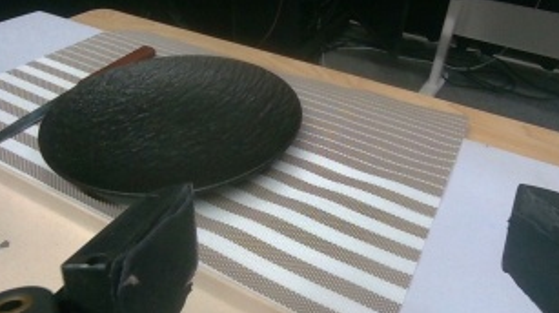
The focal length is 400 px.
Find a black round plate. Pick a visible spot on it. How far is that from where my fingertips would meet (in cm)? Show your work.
Where the fingertips would meet: at (342, 208), depth ≈ 11.2 cm
Black round plate: at (172, 122), depth ≈ 34.7 cm
Forward = object depth − fingertip depth = 34.7 − 11.2 = 23.5 cm
Right of the fingertips ≈ -13.0 cm
Down from the fingertips ≈ -6.1 cm
Straight-line distance = √(forward² + right² + down²) = √(23.5² + (-13.0)² + (-6.1)²) = 27.5 cm
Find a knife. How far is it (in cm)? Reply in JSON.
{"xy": [26, 124], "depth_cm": 34.4}
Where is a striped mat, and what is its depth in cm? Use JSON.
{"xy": [335, 204], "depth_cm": 29.1}
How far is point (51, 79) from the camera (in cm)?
40.7
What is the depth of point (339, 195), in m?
0.30
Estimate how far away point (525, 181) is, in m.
0.32
